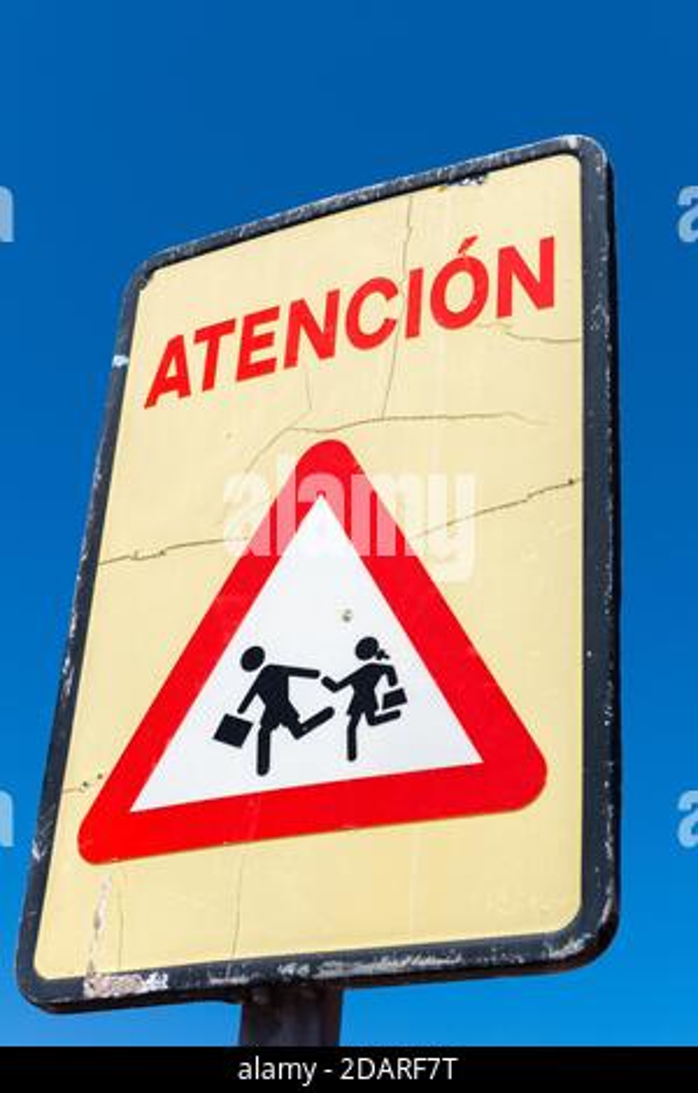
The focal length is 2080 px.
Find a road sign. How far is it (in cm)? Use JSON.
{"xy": [347, 605], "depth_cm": 297.1}
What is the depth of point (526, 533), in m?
2.886
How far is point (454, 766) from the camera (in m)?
2.780
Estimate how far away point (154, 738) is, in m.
3.032
